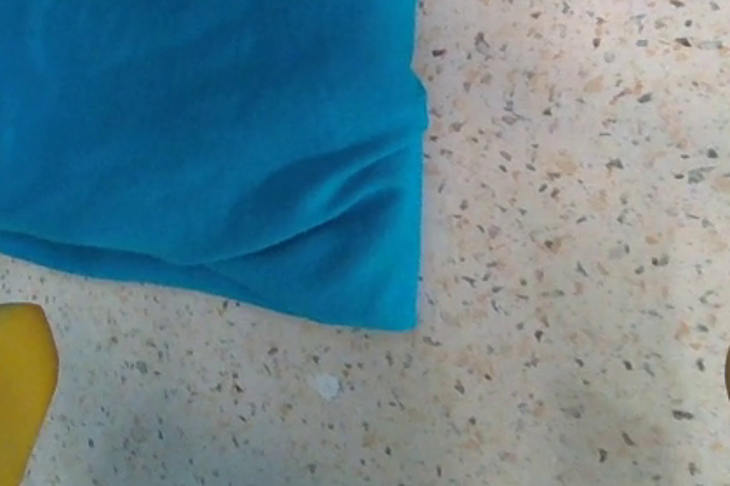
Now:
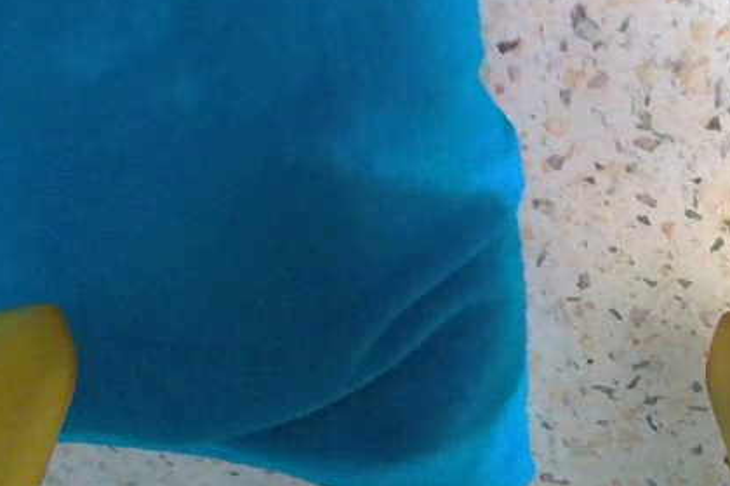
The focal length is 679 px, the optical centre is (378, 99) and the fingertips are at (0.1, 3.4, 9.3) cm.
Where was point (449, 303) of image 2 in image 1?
[369, 183]
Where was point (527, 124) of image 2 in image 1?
[443, 101]
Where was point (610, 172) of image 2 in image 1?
[487, 136]
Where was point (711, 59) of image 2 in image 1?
[549, 72]
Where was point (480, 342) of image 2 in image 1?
[387, 218]
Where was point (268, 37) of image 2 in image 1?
[296, 15]
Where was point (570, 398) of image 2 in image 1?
[448, 284]
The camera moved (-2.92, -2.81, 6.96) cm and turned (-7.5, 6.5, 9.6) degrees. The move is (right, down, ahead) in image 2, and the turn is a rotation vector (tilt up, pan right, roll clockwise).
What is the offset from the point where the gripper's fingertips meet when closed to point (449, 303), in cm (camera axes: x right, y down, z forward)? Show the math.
Match in image 1: (369, 183)
Lens distortion: small
Without the rotation = (369, 183) rotated by (7.5, -6.5, -9.6) degrees = (299, 101)
Disparity in y = 101 − 303 = -202 px
Pixels from centre = 101 − 99 = 2 px
Depth = (focal length × move down − pixels from centre × move ahead) ÷ disparity = (679 × (-2.81) − 2 × 6.96) ÷ (-202) = (-1907.99 − 13.92) ÷ (-202) = -1921.91 ÷ (-202) = 9.5 cm
Right of the camera = (x − centre x) × depth ÷ focal length = (449 − 378) × 9.5 ÷ 679 = 1.0 cm
Down from the camera = (y − centre y) × depth ÷ focal length = (303 − 99) × 9.5 ÷ 679 = 2.9 cm
Offset = (right, down, depth) − fingertips = (1.0, 2.9, 9.5) − (0.1, 3.4, 9.3) = (0.9, -0.5, 0.2) cm
Is that point where the fingertips would close? yes
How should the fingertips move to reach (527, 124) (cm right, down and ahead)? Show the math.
Match in image 1: (443, 101)
Lens distortion: small
Without the rotation = (443, 101) rotated by (7.5, -6.5, -9.6) degrees = (358, 8)
Disparity in x = 358 − 527 = -169 px
Pixels from centre = 358 − 378 = -20 px
Depth = (focal length × move right − pixels from centre × move ahead) ÷ disparity = (679 × (-2.92) − (-20) × 6.96) ÷ (-169) = (-1982.68 − (-139.2)) ÷ (-169) = -1843.48 ÷ (-169) = 10.9 cm
Right of the camera = (x − centre x) × depth ÷ focal length = (527 − 378) × 10.9 ÷ 679 = 2.4 cm
Down from the camera = (y − centre y) × depth ÷ focal length = (124 − 99) × 10.9 ÷ 679 = 0.4 cm
Offset = (right, down, depth) − fingertips = (2.4, 0.4, 10.9) − (0.1, 3.4, 9.3) = (2.3, -3.0, 1.6) cm
Is that point where the fingertips would close? no
